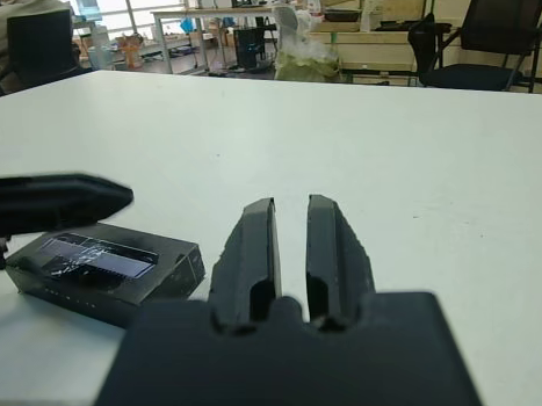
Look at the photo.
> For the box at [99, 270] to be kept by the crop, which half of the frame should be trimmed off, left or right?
Right.
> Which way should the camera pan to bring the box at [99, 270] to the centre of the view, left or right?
Left.
